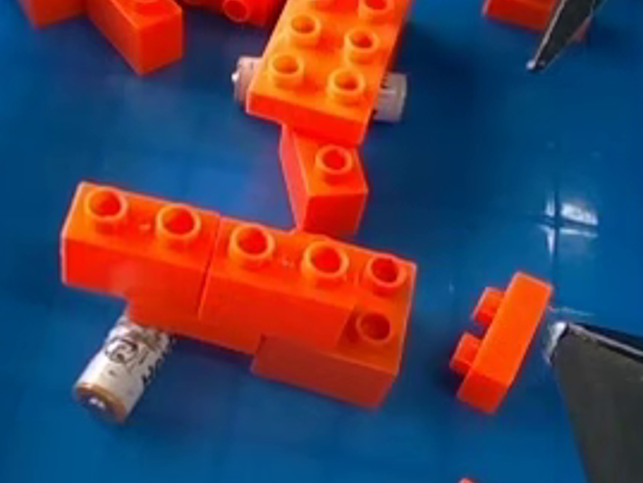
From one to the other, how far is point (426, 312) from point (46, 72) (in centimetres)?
12.9

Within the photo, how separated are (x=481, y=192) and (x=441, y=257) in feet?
0.082

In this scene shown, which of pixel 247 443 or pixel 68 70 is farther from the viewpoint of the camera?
pixel 68 70

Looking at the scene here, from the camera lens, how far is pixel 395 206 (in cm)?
26.0

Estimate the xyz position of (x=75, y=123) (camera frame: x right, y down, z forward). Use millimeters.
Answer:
(-69, -34, 261)

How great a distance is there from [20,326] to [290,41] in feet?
0.348

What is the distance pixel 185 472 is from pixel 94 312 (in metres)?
0.047

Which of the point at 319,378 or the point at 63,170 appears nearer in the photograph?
the point at 319,378

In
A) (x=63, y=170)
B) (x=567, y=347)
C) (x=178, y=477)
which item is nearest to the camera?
(x=567, y=347)

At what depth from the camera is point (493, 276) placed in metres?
0.250

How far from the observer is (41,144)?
10.03 inches

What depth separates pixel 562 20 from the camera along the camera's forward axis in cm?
24.8

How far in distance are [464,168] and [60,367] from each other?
0.406 feet

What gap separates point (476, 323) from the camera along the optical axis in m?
0.241

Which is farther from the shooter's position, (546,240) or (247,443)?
(546,240)

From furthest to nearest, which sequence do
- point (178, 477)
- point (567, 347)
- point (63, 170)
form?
point (63, 170) > point (178, 477) > point (567, 347)

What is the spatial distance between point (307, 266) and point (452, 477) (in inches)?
2.45

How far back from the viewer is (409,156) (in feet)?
0.887

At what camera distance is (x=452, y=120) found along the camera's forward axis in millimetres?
280

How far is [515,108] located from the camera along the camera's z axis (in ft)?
0.935

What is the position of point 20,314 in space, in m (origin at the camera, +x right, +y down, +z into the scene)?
(-0.074, 0.018, 0.224)

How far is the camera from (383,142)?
273mm

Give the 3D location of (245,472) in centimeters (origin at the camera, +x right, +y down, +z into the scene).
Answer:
(-1.7, 5.3, 21.2)
